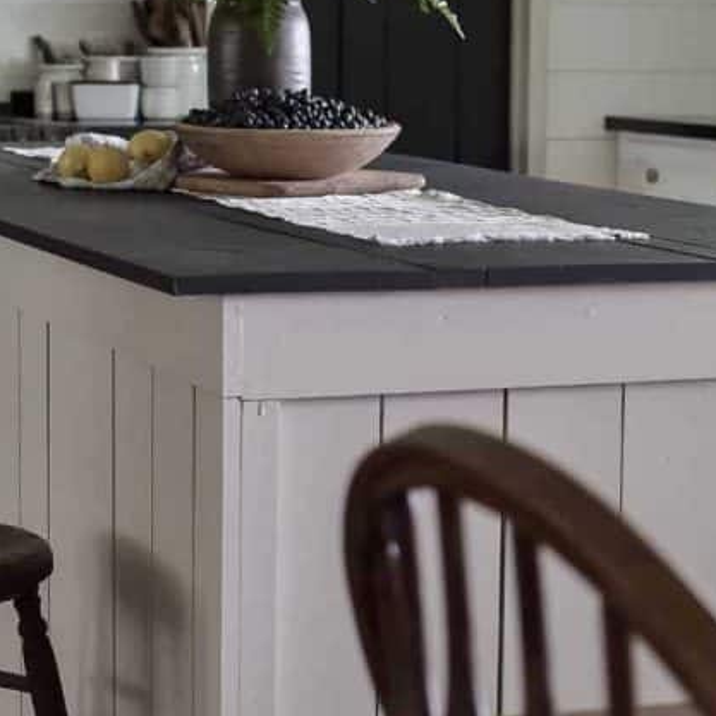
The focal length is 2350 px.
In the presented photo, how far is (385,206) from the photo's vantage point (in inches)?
116

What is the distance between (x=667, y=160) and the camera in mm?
5658

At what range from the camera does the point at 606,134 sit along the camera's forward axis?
5909mm

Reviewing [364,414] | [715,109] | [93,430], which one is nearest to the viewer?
[364,414]

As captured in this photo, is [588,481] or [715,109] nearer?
[588,481]

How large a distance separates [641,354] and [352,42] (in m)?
3.47

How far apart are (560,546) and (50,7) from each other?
476 centimetres

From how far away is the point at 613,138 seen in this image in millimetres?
5910

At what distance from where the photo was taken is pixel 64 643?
2826 millimetres

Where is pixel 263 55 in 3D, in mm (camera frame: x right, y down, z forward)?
(-137, -439, 3406)

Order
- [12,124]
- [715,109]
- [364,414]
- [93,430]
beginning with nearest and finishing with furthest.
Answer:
[364,414] → [93,430] → [12,124] → [715,109]

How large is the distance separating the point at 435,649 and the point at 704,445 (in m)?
0.38

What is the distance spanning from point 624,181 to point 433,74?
544mm

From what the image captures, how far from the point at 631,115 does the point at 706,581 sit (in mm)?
3574

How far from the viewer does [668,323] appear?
236 centimetres

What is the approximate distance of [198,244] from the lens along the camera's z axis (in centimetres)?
246

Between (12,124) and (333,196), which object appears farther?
(12,124)

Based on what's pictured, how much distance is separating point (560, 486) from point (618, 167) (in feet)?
16.6

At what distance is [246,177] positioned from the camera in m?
3.12

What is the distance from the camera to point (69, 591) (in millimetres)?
2798

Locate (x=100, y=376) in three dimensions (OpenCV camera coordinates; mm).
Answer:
(-291, 22, 2656)

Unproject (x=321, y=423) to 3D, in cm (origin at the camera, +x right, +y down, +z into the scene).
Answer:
(-3, 6, 226)

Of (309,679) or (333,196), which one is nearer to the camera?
(309,679)
